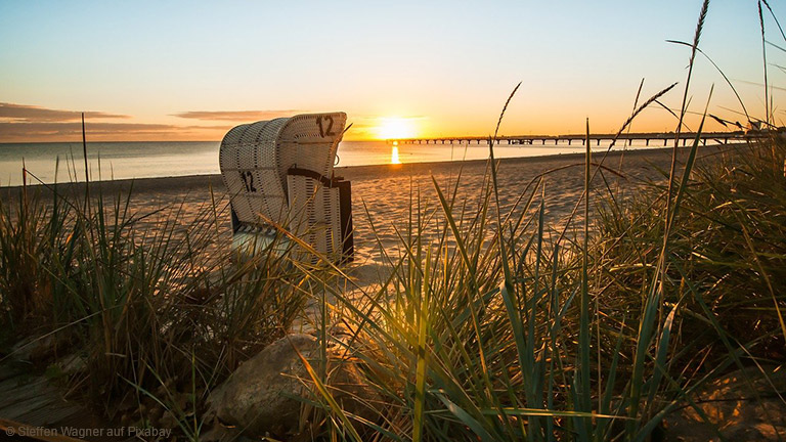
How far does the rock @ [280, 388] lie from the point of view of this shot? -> 9.2 feet
